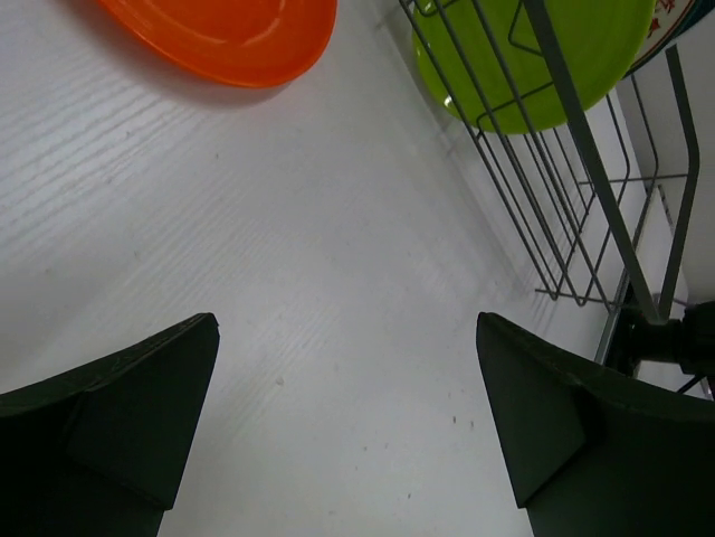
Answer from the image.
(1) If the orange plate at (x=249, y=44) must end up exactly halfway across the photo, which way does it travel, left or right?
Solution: right
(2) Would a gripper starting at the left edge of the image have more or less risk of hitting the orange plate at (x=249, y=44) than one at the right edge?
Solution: more
